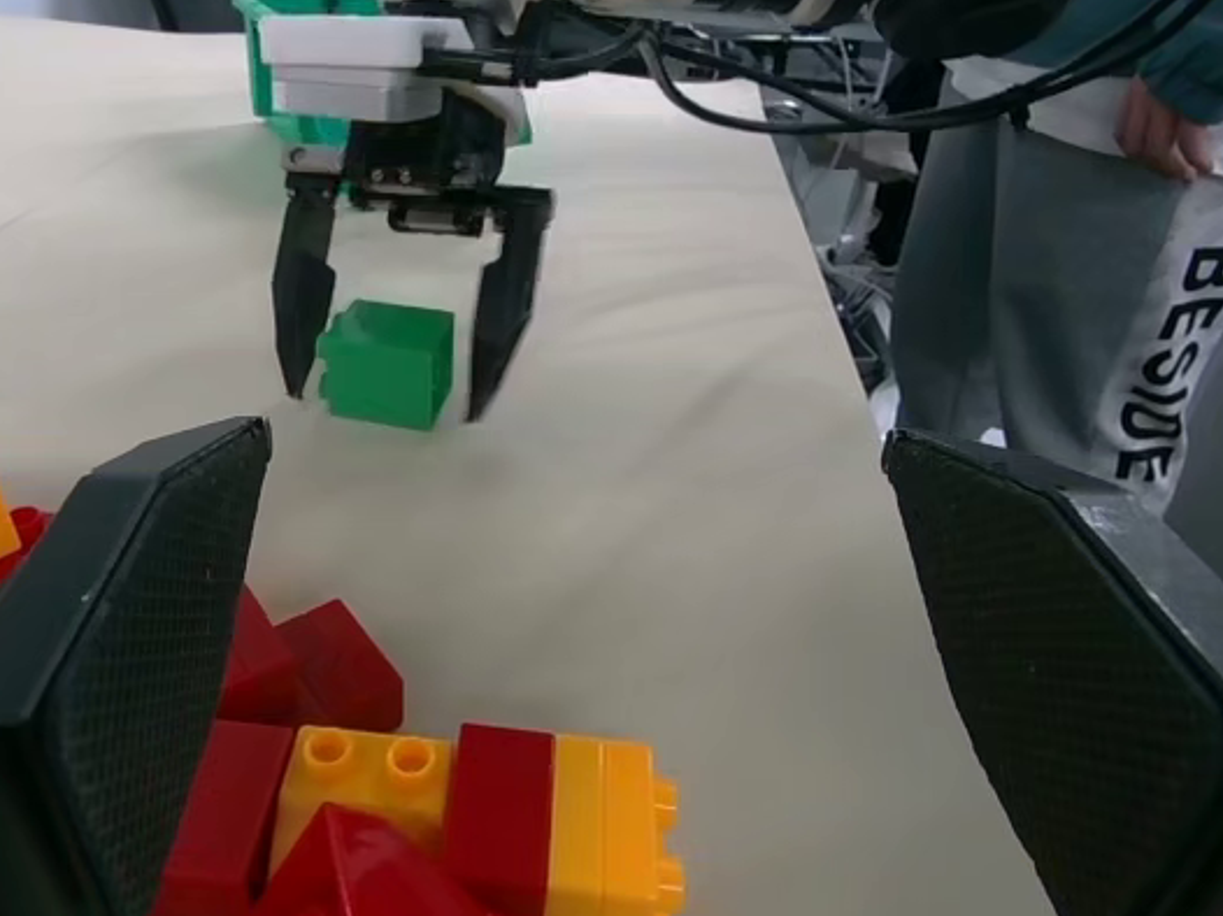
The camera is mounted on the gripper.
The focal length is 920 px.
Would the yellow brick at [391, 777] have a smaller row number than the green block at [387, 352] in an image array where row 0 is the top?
No
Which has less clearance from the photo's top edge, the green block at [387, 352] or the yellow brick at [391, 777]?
The green block
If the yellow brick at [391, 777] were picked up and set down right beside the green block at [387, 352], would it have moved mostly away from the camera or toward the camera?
Away from the camera
